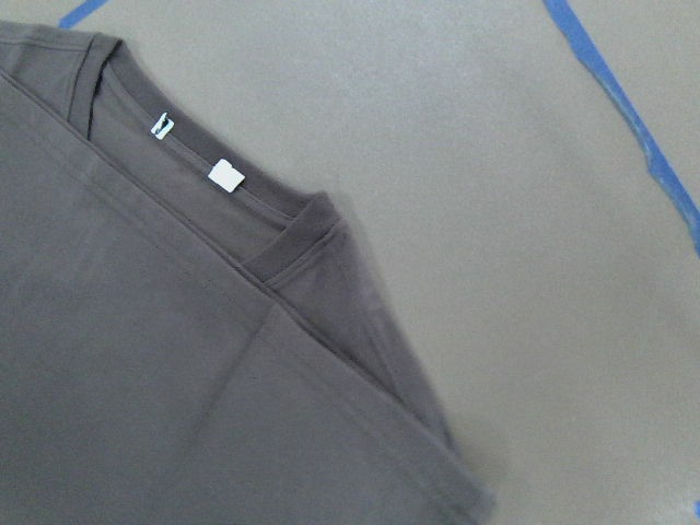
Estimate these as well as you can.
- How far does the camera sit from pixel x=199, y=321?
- That's 28.4 cm.
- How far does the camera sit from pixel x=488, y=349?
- That's 24.7 cm.
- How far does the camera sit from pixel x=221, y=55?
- That's 29.1 cm.
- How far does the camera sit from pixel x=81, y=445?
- That's 29.6 cm.
